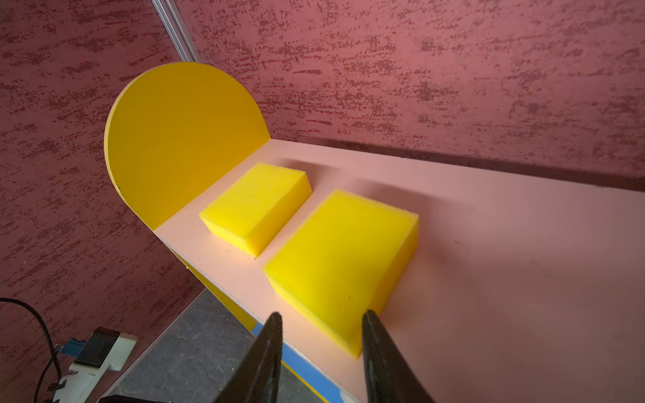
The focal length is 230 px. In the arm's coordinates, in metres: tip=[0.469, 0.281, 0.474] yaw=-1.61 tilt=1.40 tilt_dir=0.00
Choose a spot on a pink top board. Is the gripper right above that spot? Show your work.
Pink top board: at (514, 314)
Spot straight below the gripper: (337, 373)
Error right in the picture ≈ 0.100 m
Error up in the picture ≈ 0.018 m
Picture right, in the arm's axes = (cos(yaw), sin(yaw)) = (cos(-1.61), sin(-1.61)) = (-0.039, -0.999)
Picture up, in the arm's axes = (-sin(yaw), cos(yaw)) = (0.999, -0.039)
Move = error right * picture right + error up * picture up = 0.100 * (-0.039, -0.999) + 0.018 * (0.999, -0.039) = (0.014, -0.101) m
Goal = tip + move = (0.469, 0.281) + (0.014, -0.101) = (0.483, 0.180) m
Length of the move = sqrt(0.014^2 + (-0.101)^2) = 0.102 m
Lined up (within 0.02 m)? 0.102 >= 0.02, so no
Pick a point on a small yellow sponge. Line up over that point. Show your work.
Small yellow sponge: at (249, 213)
Spot straight below the gripper: (337, 373)
Error right in the picture ≈ -0.065 m
Error up in the picture ≈ 0.107 m
Picture right, in the arm's axes = (cos(yaw), sin(yaw)) = (cos(-1.61), sin(-1.61)) = (-0.039, -0.999)
Picture up, in the arm's axes = (-sin(yaw), cos(yaw)) = (0.999, -0.039)
Move = error right * picture right + error up * picture up = -0.065 * (-0.039, -0.999) + 0.107 * (0.999, -0.039) = (0.109, 0.061) m
Goal = tip + move = (0.469, 0.281) + (0.109, 0.061) = (0.578, 0.342) m
Length of the move = sqrt(0.109^2 + 0.061^2) = 0.125 m
Lined up to begin with (within 0.02 m)? 0.125 >= 0.02, so no
